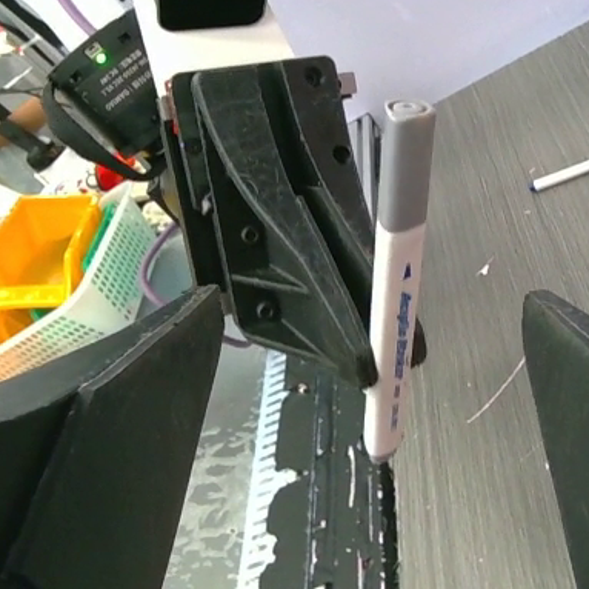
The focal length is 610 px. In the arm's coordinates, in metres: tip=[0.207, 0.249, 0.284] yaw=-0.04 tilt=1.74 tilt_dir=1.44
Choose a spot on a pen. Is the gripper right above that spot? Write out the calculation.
Pen: pixel (391, 314)
Going straight down, the gripper lands: right of the image
Gap right in the image ~ -0.002 m
Gap up in the image ~ 0.007 m
Image right, in the arm's axes = (cos(yaw), sin(yaw)) = (cos(-0.04), sin(-0.04)) = (0.999, -0.040)
Image up, in the arm's axes = (-sin(yaw), cos(yaw)) = (0.040, 0.999)
Move = gap right * image right + gap up * image up = -0.002 * (0.999, -0.040) + 0.007 * (0.040, 0.999) = (-0.002, 0.007) m
New position = tip + move = (0.207, 0.249) + (-0.002, 0.007) = (0.205, 0.256) m
Distance to move = sqrt((-0.002)**2 + 0.007**2) = 0.007 m
Lined up (within 0.02 m)? 0.007 < 0.02, so yes
